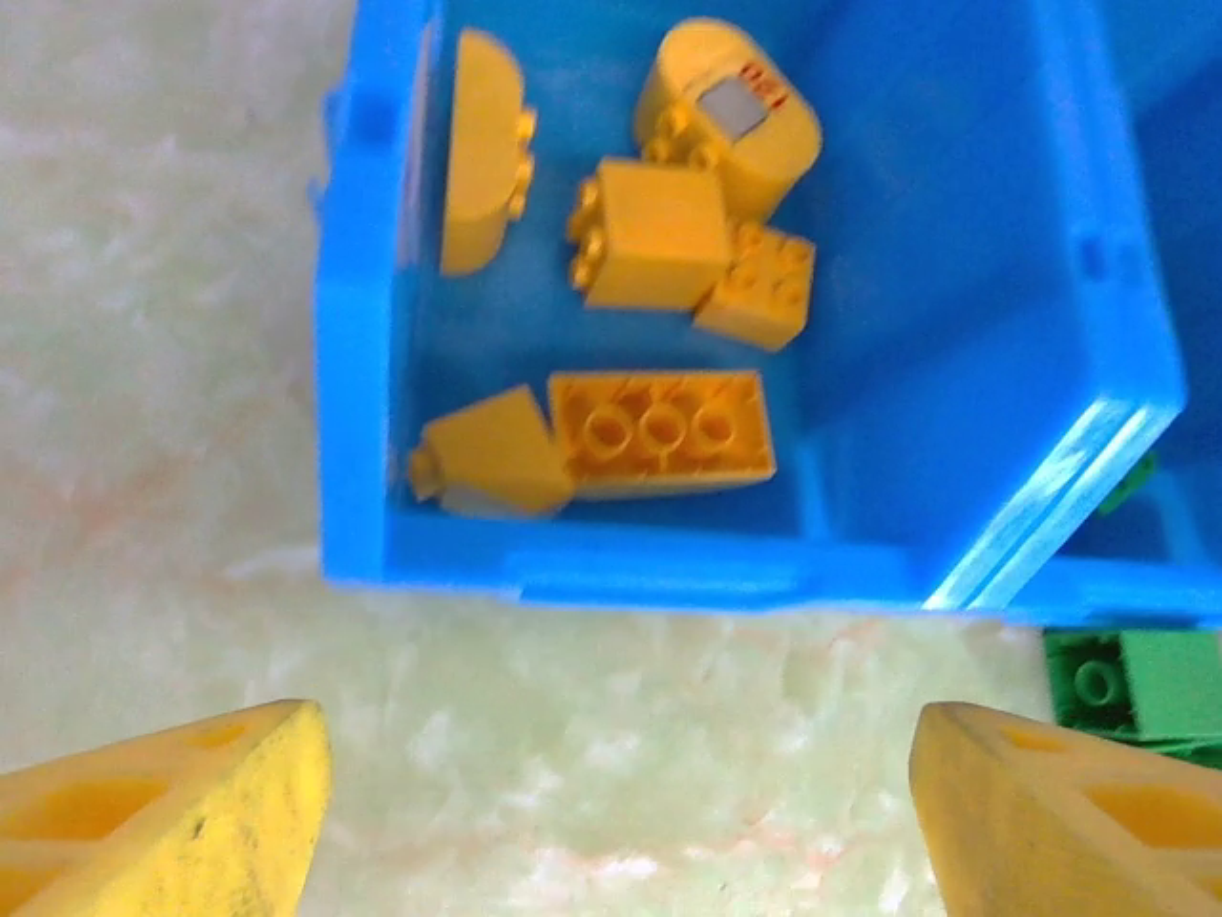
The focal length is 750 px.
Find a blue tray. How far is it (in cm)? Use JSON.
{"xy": [982, 371], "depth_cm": 16.5}
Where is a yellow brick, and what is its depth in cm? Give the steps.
Pixel: (646, 224)
Edge pixels: (567, 230), (728, 239)
Span in pixels = sqrt((728 - 567)^2 + (239 - 230)^2) = 161 px
Real span: about 5.0 cm
Depth = focal length * real span / span in pixels = 750 * 5.0 / 161 = 23.3 cm
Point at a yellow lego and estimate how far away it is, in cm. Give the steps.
Pixel: (489, 172)
Edge pixels: (483, 265), (500, 44)
Span in pixels = sqrt((500 - 483)^2 + (265 - 44)^2) = 222 px
Real span: about 6.4 cm
Depth = focal length * real span / span in pixels = 750 * 6.4 / 222 = 21.6 cm
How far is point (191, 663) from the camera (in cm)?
18.9
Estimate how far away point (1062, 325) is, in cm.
14.7
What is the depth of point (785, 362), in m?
0.252
